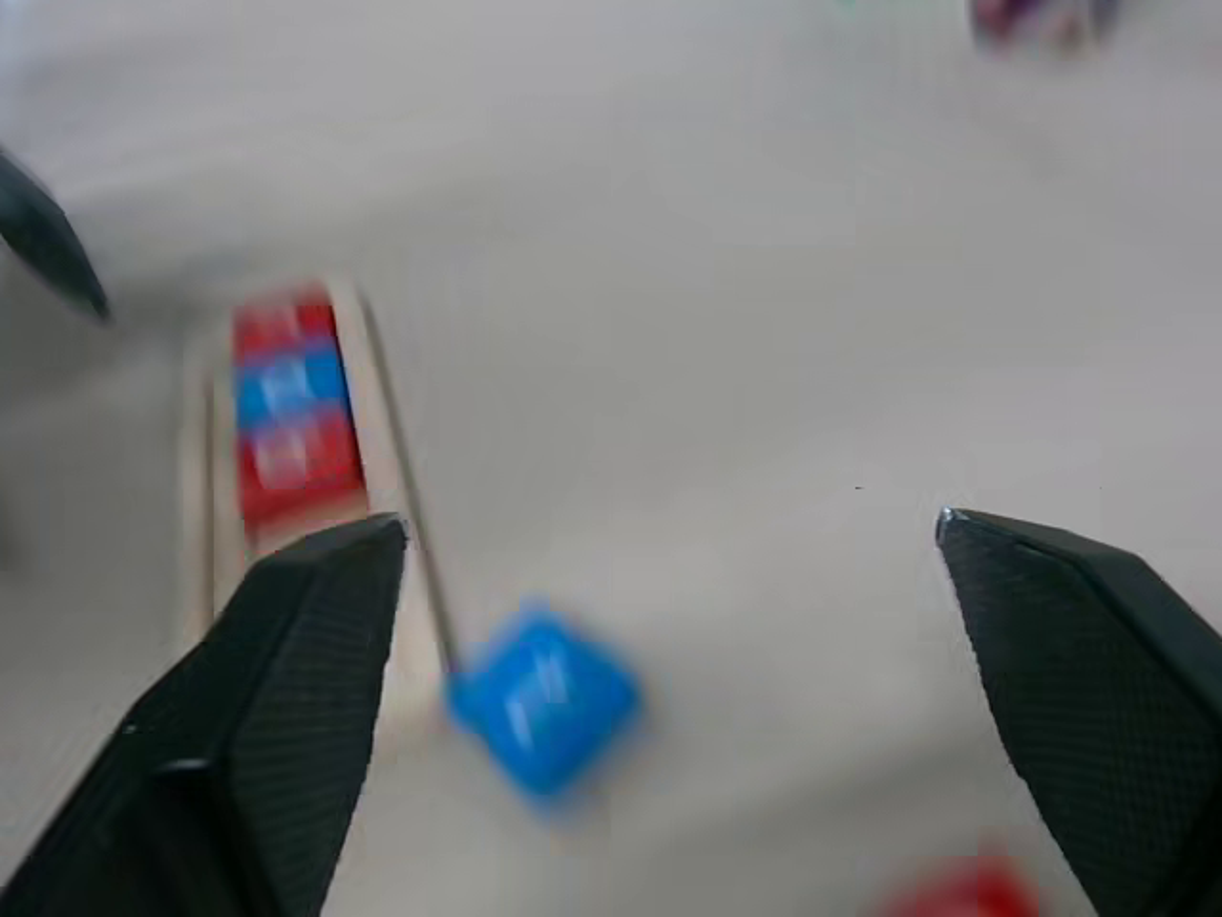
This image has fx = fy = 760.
The red block @ (x=298, y=467) is roughly 0.031 meters across.
Comparing the red block @ (x=298, y=467) with the blue block @ (x=545, y=698), the object at greater depth is the red block.
The real width of the blue block @ (x=545, y=698) is roughly 0.029 meters.
